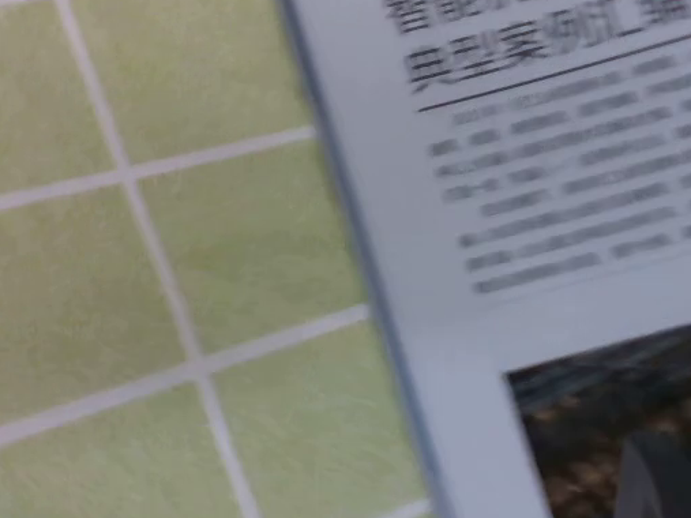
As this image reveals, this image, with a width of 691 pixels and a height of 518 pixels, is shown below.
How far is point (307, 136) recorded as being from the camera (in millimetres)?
208

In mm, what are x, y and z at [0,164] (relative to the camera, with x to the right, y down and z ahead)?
(-75, -20, 182)

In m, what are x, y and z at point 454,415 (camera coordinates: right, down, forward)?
(0.027, 0.038, 0.199)

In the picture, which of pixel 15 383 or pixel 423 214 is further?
pixel 423 214

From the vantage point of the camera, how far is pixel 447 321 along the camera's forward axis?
0.20m

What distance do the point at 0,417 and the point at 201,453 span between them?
4.1 cm

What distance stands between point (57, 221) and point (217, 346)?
4.4 cm

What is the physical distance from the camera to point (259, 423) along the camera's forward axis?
184 millimetres

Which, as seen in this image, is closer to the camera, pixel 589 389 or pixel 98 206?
pixel 98 206

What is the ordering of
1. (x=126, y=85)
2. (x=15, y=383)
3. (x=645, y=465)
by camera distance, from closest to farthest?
(x=645, y=465) < (x=15, y=383) < (x=126, y=85)

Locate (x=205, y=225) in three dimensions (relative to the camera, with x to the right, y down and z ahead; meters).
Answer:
(-0.033, -0.008, 0.193)

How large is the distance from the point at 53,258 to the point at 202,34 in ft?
0.22

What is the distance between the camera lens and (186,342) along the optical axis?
0.18 metres

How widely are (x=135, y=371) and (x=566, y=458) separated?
4.22 inches

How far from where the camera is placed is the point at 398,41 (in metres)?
0.22

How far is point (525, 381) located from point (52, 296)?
0.11 metres

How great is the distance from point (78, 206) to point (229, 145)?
0.126ft

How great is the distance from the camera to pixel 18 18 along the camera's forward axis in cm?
19.3

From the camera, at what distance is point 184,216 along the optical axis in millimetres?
192

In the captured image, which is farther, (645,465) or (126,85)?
(126,85)

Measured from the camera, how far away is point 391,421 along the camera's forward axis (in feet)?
0.64

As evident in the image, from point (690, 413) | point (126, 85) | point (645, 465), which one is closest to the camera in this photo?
point (645, 465)

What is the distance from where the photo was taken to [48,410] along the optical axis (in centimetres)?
17.1
